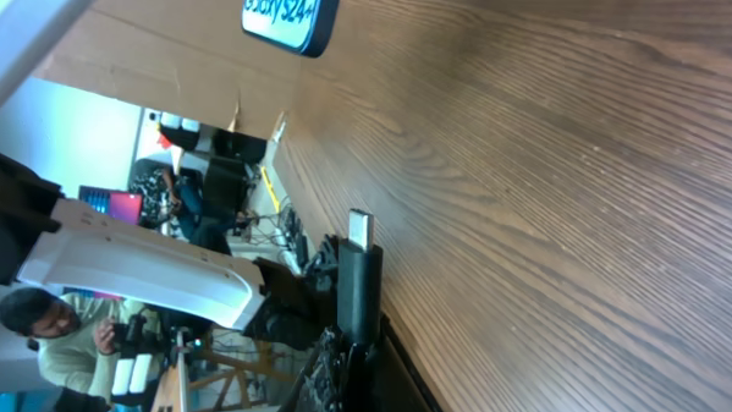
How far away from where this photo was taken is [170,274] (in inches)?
14.16

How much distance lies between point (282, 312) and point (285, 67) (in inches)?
24.28

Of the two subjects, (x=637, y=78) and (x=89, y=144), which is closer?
(x=637, y=78)

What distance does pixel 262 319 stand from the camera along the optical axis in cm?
41.6

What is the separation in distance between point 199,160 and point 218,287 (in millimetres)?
3404

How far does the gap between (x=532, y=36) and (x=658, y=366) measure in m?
0.290

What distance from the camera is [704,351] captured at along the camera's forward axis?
232 mm

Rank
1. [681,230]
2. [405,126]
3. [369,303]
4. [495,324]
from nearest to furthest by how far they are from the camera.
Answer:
[369,303] < [681,230] < [495,324] < [405,126]

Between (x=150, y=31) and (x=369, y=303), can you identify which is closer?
(x=369, y=303)

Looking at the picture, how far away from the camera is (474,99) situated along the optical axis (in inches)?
16.60

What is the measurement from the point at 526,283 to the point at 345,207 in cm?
33.7

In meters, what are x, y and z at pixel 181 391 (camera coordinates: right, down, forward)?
(-0.654, 0.659, 1.391)

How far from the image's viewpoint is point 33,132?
316.2 cm

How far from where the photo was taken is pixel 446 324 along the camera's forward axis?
1.328ft

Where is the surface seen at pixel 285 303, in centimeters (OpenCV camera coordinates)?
(-8.5, 10.3, 41.8)

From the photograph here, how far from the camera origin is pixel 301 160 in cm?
80.6

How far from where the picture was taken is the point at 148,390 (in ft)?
5.091

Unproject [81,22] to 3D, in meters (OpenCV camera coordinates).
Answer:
(-0.501, -0.323, 0.693)

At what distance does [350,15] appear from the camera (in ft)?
2.355

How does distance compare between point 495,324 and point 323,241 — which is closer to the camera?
point 495,324

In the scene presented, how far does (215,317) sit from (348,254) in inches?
14.22

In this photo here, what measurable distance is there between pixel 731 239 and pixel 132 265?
16.96 inches

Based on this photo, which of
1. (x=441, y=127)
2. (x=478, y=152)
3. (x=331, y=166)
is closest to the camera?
(x=478, y=152)
